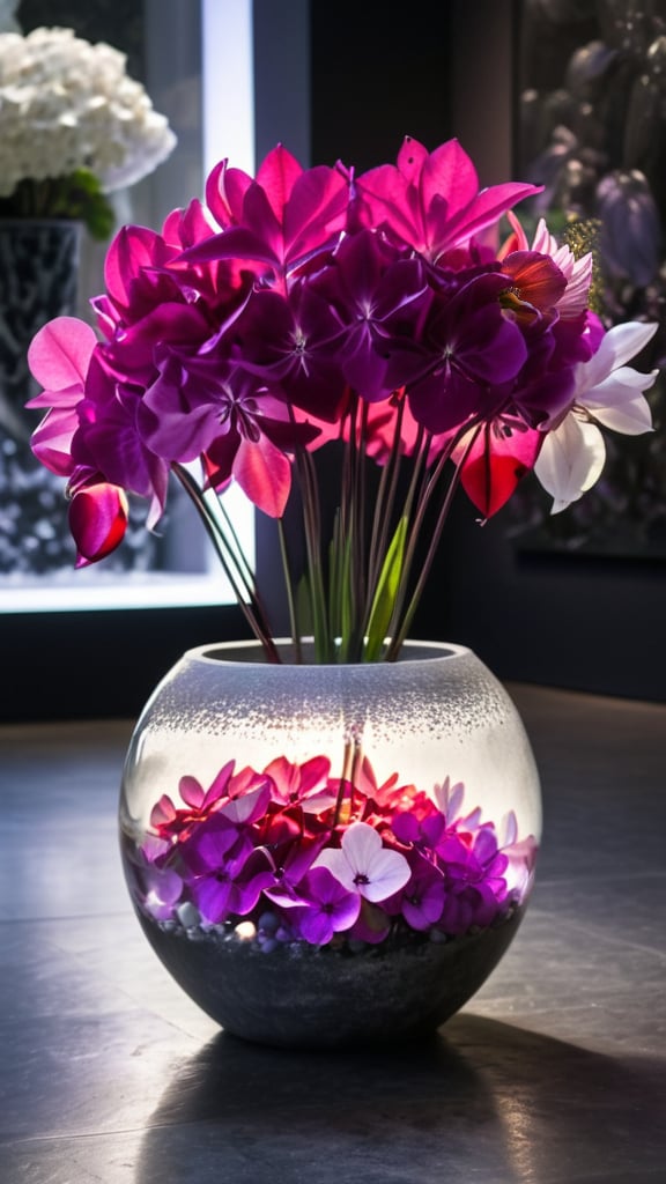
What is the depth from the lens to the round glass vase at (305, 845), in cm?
115.2
